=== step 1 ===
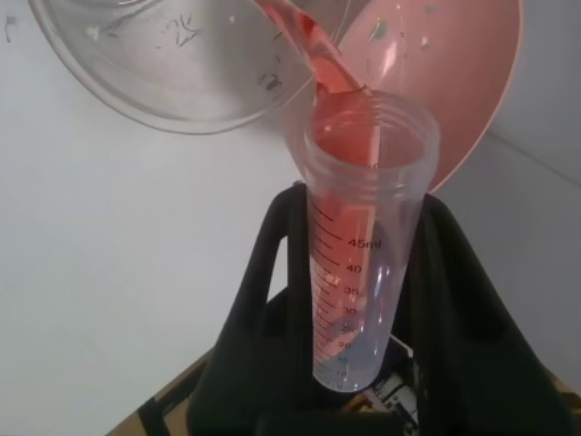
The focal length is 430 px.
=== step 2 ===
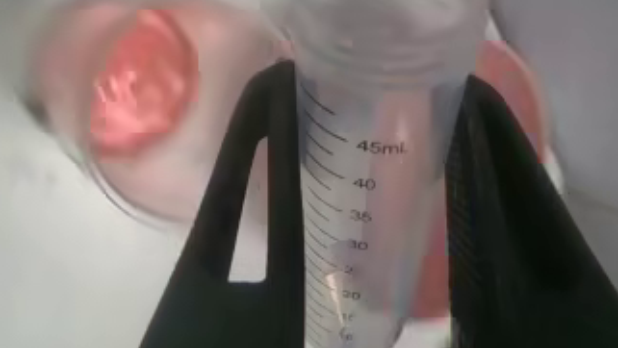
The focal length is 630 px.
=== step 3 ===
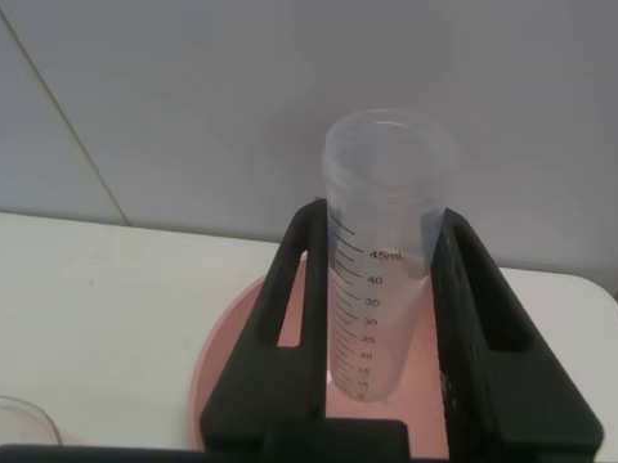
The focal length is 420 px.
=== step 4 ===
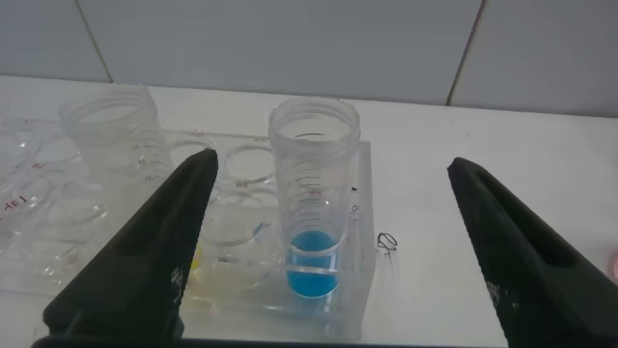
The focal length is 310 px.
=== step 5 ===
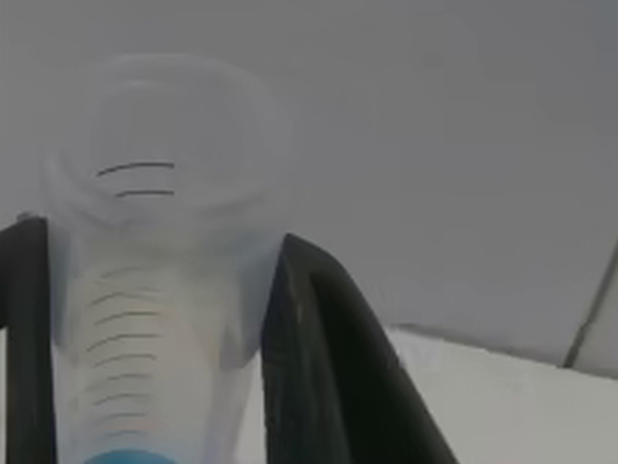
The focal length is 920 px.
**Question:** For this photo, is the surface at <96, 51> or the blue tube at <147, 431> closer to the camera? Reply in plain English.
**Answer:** Of the surface at <96, 51> and the blue tube at <147, 431>, the one in front from the camera's view is the blue tube at <147, 431>.

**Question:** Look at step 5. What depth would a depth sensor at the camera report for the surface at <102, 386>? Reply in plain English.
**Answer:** The distance between the lens and the surface at <102, 386> is 11.8 cm.

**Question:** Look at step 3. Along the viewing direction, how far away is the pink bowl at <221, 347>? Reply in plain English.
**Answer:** Seen from the camera, the pink bowl at <221, 347> lies at a depth of 20.8 cm.

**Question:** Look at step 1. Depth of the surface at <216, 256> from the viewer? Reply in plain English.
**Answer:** The surface at <216, 256> appears at a camera distance of 31.5 cm.

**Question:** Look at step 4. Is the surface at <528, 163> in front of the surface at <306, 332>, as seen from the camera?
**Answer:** nope

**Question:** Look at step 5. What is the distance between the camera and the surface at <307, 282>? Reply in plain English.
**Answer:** The surface at <307, 282> sits 11.3 cm from the camera.

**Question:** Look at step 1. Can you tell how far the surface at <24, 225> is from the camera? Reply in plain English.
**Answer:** The camera is separated from the surface at <24, 225> by 22.3 cm.

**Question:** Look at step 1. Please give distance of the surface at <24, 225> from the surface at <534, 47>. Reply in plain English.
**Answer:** As the crow flies, the surface at <24, 225> to the surface at <534, 47> is 34.5 cm.

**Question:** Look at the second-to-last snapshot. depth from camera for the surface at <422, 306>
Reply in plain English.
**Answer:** The camera sees the surface at <422, 306> at a depth of 18.2 cm.

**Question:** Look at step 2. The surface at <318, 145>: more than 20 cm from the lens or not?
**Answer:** nope

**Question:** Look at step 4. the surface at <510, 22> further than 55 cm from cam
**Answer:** nope

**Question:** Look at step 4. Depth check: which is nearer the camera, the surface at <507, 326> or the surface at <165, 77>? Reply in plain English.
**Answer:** For the surface at <507, 326> versus the surface at <165, 77>, closer to the camera is the surface at <507, 326>.

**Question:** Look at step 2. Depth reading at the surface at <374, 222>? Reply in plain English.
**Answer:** From the lens, the surface at <374, 222> is about 12.5 cm away.

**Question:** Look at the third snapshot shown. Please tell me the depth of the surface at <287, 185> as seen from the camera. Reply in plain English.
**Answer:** The distance from the camera to the surface at <287, 185> comes out to 29.1 cm.

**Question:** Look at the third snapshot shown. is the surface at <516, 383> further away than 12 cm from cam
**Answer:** nope

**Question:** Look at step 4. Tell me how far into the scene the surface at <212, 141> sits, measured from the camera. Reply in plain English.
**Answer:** In camera coordinates, the surface at <212, 141> has a depth of 30.0 cm.

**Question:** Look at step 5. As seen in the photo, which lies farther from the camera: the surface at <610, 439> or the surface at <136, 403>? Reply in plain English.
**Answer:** Of the pair the surface at <610, 439> and the surface at <136, 403>, the one farther out is the surface at <610, 439>.

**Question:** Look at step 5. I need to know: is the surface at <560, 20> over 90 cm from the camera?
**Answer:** nope

